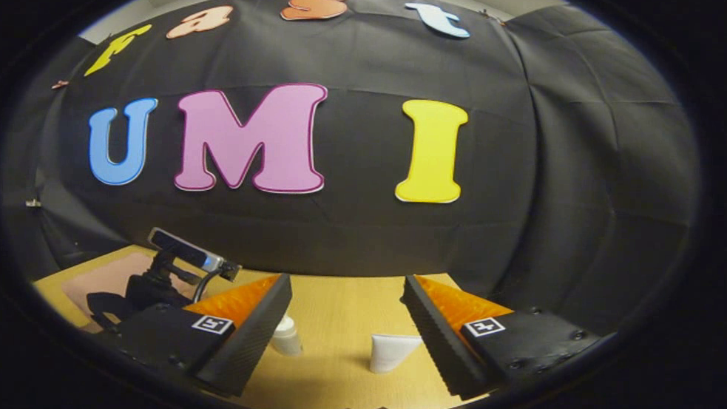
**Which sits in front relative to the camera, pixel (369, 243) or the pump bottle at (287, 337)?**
The pump bottle at (287, 337)

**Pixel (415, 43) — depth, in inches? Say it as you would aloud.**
Nineteen inches

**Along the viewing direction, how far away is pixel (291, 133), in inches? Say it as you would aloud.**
Eighteen inches

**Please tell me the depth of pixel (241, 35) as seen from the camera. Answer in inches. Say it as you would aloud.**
Sixteen inches

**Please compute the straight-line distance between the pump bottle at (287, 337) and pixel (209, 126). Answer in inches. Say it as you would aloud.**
Twenty inches

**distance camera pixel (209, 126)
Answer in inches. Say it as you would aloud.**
Seventeen inches

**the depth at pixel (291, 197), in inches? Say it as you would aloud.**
Twenty inches

